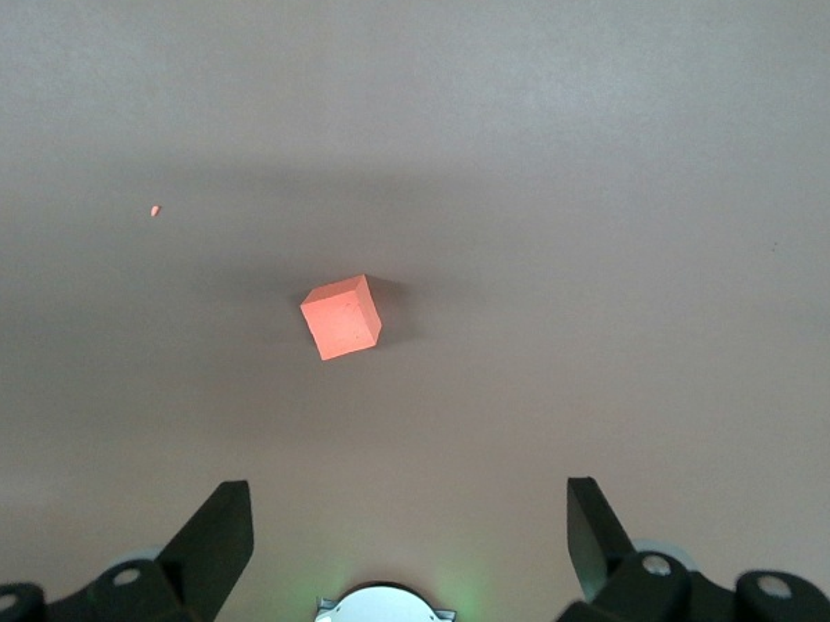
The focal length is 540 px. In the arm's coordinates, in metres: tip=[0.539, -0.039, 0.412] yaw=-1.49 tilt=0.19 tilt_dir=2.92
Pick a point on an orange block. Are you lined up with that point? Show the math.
Orange block: at (341, 316)
Where the gripper would land: (452, 234)
Offset right in the image ~ -0.108 m
Offset up in the image ~ -0.071 m
Image right, in the arm's axes = (cos(yaw), sin(yaw)) = (cos(-1.49), sin(-1.49)) = (0.081, -0.997)
Image up, in the arm's axes = (-sin(yaw), cos(yaw)) = (0.997, 0.081)
Move = offset right * image right + offset up * image up = -0.108 * (0.081, -0.997) + (-0.071) * (0.997, 0.081) = (-0.080, 0.102) m
Goal = tip + move = (0.539, -0.039) + (-0.080, 0.102) = (0.459, 0.063) m
Length of the move = sqrt((-0.080)**2 + 0.102**2) = 0.130 m
Lined up (within 0.02 m)? 0.130 >= 0.02, so no
